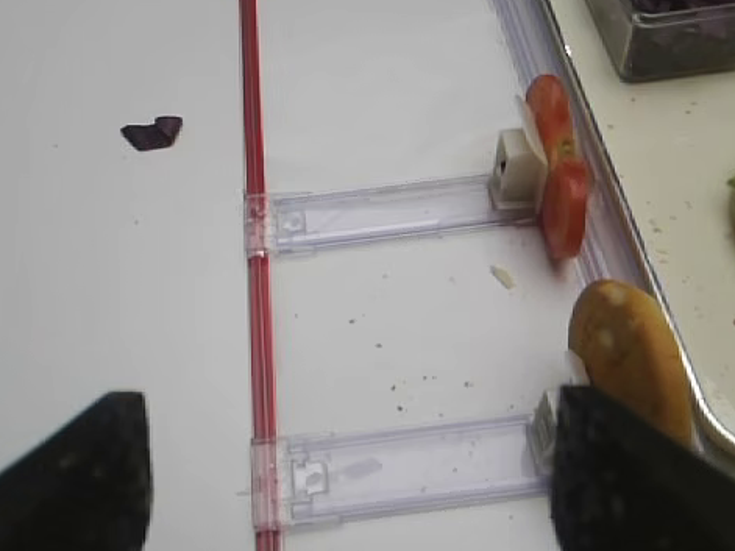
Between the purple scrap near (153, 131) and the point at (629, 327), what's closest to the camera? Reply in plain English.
Between the purple scrap near (153, 131) and the point at (629, 327), the one closer to the camera is the point at (629, 327).
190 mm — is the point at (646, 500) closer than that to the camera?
Yes
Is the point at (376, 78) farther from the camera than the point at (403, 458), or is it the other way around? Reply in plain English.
Between the point at (376, 78) and the point at (403, 458), the more distant from the lens is the point at (376, 78).
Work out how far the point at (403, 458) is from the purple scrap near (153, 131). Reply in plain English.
Straight-line distance, the point at (403, 458) to the purple scrap near (153, 131): 246 mm.
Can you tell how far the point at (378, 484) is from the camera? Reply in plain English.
The distance from the camera to the point at (378, 484) comes out to 331 mm.
